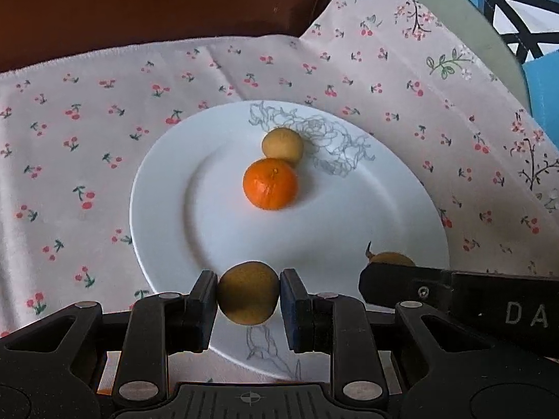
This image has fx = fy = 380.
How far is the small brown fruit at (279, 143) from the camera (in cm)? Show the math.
True size ~ 2.7 cm
Endpoints: (263, 138), (303, 151)
Size in pixels = sqrt((303 - 263)**2 + (151 - 138)**2) = 42 px
Distance = focal length * true size / size in pixels = 380 * 2.7 / 42 = 24.4 cm
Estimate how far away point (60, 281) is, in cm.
17.8
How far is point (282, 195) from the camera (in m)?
0.221
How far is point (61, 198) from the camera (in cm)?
20.9
